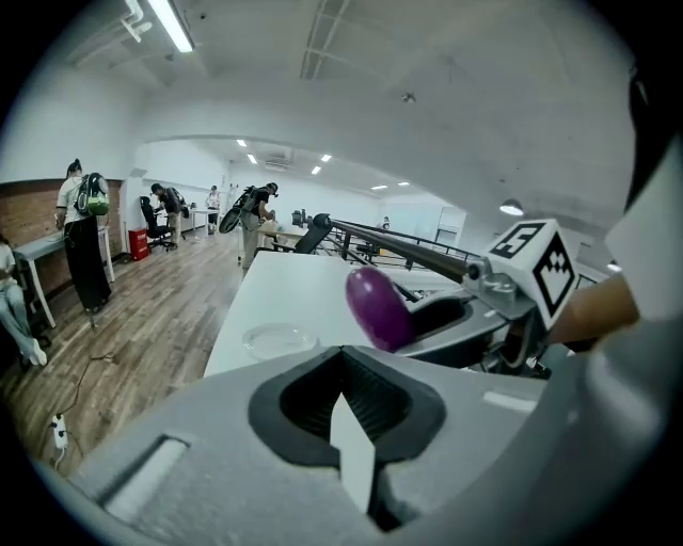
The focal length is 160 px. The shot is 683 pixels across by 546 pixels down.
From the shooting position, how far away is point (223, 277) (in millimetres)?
2133

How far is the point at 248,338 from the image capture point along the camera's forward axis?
1.104ft

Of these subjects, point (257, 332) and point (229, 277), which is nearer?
point (257, 332)

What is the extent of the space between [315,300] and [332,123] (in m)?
3.004

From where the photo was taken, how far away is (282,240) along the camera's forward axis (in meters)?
1.929

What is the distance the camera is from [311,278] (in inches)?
30.19

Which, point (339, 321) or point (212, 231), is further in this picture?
point (212, 231)

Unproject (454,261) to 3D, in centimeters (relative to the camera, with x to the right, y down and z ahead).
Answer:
(40.2, -3.2, 51.1)

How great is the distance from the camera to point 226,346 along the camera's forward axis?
304mm

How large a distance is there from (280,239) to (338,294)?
5.039ft

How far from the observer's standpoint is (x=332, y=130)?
2.201 metres

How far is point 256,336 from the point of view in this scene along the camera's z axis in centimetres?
35.2

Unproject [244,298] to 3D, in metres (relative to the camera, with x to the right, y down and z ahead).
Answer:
(-0.332, 0.094, 0.497)

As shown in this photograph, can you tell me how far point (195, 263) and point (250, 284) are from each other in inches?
109.53

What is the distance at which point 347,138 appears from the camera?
233.7 cm

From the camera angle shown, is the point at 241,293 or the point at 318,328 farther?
the point at 241,293

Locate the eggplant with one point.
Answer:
[377, 310]

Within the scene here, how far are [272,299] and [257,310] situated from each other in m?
0.085
